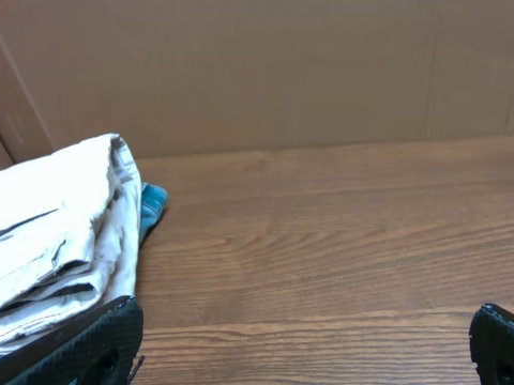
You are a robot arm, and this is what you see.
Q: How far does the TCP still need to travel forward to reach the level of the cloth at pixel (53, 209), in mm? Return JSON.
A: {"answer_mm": 199}
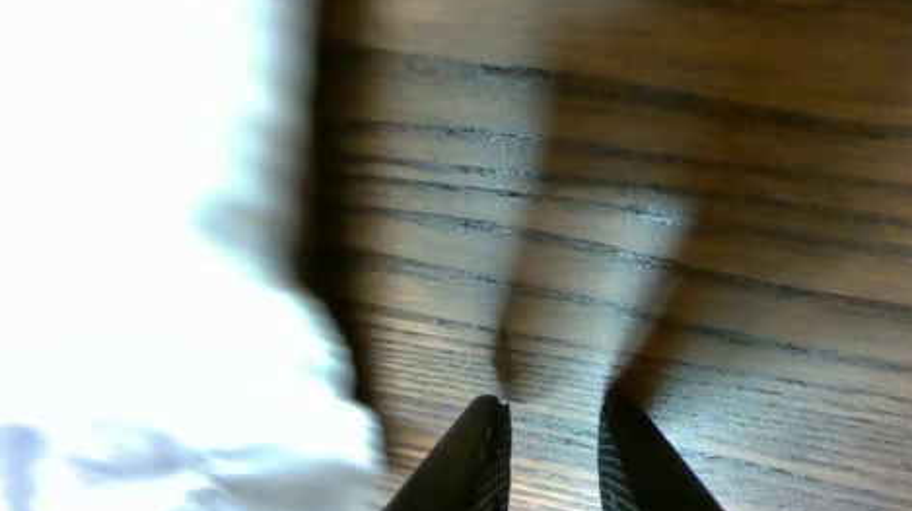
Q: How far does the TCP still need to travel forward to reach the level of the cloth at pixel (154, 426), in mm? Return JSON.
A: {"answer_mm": 24}
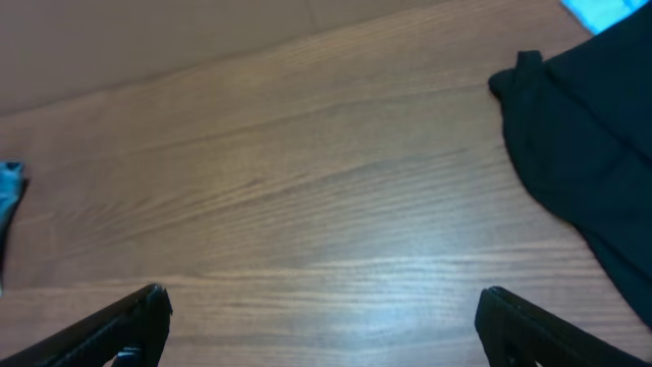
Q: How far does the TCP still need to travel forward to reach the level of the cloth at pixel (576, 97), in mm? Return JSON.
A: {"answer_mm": 303}
